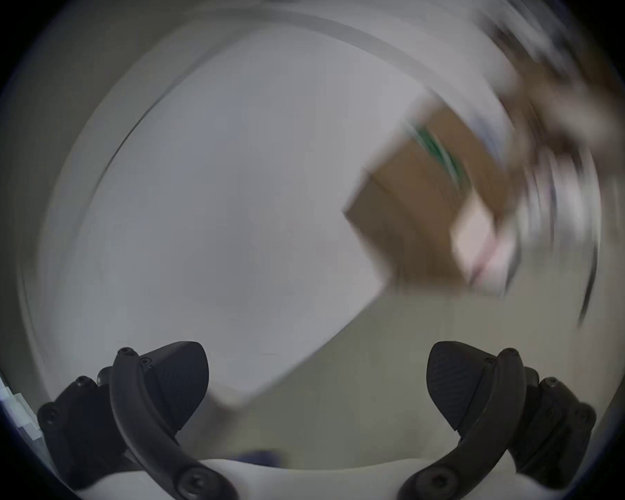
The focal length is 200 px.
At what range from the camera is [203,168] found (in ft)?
3.965

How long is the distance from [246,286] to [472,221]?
3.958ft

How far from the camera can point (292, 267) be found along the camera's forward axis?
1167mm

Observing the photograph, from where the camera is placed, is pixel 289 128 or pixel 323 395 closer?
pixel 323 395

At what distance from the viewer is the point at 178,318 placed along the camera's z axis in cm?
117.3

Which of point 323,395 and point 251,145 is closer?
point 323,395

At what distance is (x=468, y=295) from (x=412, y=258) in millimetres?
323

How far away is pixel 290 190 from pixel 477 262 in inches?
41.28

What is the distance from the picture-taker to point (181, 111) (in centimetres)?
123.7

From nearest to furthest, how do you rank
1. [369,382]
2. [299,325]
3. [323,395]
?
[369,382] → [323,395] → [299,325]

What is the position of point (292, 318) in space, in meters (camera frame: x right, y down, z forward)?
(-0.120, 0.419, 1.149)

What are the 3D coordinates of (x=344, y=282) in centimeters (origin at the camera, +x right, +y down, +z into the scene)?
(18.9, 19.1, 115.3)

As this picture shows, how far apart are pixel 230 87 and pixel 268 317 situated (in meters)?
1.841

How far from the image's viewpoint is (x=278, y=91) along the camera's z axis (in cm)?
118.0

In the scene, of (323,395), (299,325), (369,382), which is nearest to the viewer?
(369,382)

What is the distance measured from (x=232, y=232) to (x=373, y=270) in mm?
912

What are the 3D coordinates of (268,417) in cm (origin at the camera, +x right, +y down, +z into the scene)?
(-21.4, 79.5, 69.9)

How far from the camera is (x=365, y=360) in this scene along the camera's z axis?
69.3 cm

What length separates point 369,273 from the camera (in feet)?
3.775

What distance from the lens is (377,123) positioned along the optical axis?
116.5 cm

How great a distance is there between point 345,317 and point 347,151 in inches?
41.43

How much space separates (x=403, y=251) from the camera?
84.4cm

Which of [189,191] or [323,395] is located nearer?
[323,395]
